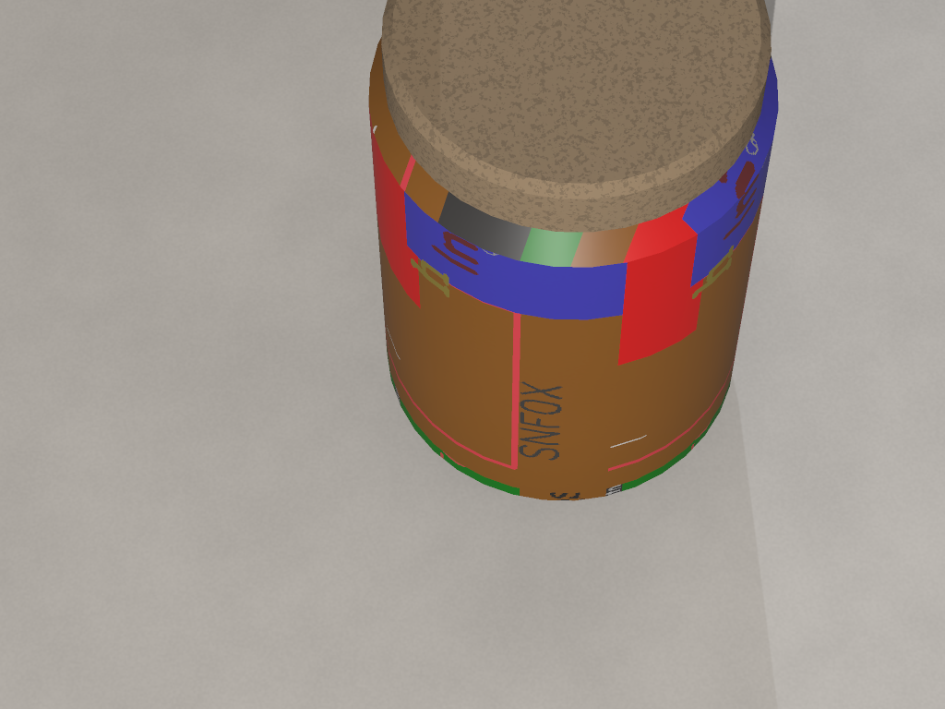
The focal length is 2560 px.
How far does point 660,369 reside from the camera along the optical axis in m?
0.501

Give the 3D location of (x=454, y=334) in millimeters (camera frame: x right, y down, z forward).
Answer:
(-3, -4, 494)

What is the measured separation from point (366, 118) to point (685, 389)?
0.401 feet

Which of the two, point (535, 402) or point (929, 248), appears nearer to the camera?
point (535, 402)

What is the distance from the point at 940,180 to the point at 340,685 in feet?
0.600

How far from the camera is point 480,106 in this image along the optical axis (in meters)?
0.450

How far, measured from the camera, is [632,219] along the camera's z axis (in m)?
0.452

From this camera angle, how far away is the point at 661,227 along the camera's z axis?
1.502 feet

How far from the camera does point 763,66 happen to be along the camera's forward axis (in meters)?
0.455

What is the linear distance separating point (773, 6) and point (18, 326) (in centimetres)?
19.4

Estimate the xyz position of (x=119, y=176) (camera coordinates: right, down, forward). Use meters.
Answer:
(-0.081, -0.041, 0.590)

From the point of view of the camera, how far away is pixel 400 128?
46.0cm

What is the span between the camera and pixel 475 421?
521mm

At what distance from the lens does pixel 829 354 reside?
0.566 meters

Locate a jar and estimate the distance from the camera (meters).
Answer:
(568, 227), 0.452 meters

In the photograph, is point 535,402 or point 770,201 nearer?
point 535,402

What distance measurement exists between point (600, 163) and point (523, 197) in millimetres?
14

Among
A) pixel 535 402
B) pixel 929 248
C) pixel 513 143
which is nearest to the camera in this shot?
pixel 513 143
